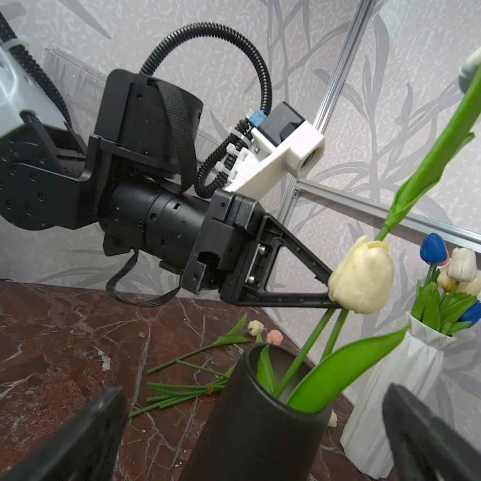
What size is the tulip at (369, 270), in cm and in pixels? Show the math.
Actual span ≈ 4.0 cm
Edge pixels: (346, 308), (387, 243)
Span in the image = sqrt((387 - 346)^2 + (308 - 243)^2) = 77 px
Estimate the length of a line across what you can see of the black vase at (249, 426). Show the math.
Actual span ≈ 7.4 cm
Edge pixels: (214, 409), (314, 458)
Span in the image = sqrt((314 - 214)^2 + (458 - 409)^2) = 111 px
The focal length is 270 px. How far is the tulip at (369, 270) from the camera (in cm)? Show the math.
Depth = focal length * actual span / span in the image = 270 * 4.0 / 77 = 14.0 cm
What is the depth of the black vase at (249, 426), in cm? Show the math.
Depth = focal length * actual span / span in the image = 270 * 7.4 / 111 = 18.0 cm
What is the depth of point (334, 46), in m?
0.804
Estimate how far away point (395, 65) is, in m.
0.700
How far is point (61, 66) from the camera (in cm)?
51.0
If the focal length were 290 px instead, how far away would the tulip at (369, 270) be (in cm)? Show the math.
Depth = focal length * actual span / span in the image = 290 * 4.0 / 77 = 15.1 cm
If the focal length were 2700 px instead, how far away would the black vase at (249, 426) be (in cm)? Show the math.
Depth = focal length * actual span / span in the image = 2700 * 7.4 / 111 = 180.0 cm
